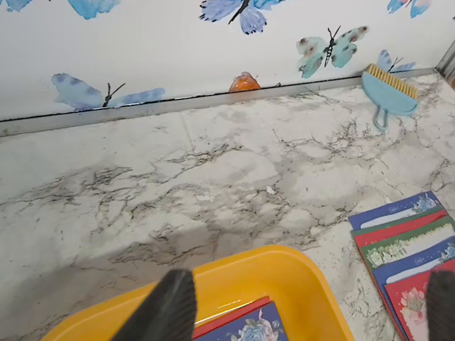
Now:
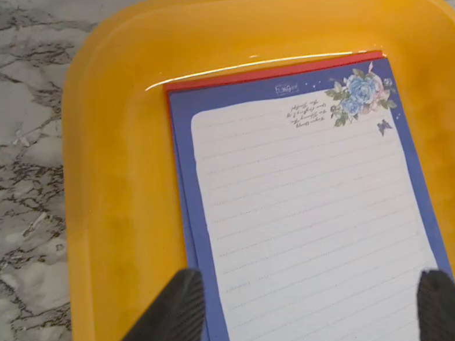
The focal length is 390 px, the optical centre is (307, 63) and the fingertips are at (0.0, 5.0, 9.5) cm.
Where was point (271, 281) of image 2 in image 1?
out of view
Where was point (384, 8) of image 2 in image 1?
[262, 266]
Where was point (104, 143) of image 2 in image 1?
out of view
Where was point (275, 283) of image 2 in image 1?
out of view
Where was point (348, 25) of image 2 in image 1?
[237, 284]
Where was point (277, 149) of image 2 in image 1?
out of view
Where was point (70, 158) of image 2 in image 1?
out of view
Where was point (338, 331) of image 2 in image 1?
out of view
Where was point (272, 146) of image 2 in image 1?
out of view
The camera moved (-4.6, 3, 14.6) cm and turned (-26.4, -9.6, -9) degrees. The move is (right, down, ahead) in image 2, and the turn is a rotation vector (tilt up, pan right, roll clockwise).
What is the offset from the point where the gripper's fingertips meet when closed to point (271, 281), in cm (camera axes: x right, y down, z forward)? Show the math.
Match in image 1: out of view, so can't triangulate
Estimated depth ≈ 24.0 cm
Right of the camera ≈ -2.2 cm
Down from the camera ≈ 12.6 cm
Offset = (right, down, depth) - fingertips = (-2.2, 12.6, 24.0) - (0.0, 5.0, 9.5) = (-2.2, 7.6, 14.5) cm
If I closed now, would that point be between the fingertips? no
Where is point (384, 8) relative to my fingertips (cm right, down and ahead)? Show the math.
Match in image 1: (262, 266)
Lens distortion: small
Corrected for the turn = (262, 266) rotated by (26.4, 9.6, 9) degrees = (315, 67)
Parallax in x = 315 - 384 = -69 px
Pixels from centre = 315 - 307 = 8 px
Depth = (focal length · move right - pixels from centre · move ahead) / parallax = (390 · (-4.6) - 8 · 14.6) / (-69) = (-1794 - 116.8) / (-69) = -1910.8 / (-69) = 27.7 cm
Right of the camera ≈ 5.5 cm
Down from the camera ≈ -3.7 cm
Offset = (right, down, depth) - fingertips = (5.5, -3.7, 27.7) - (0.0, 5.0, 9.5) = (5.5, -8.7, 18.2) cm
If I closed now, would that point be between the fingertips? no
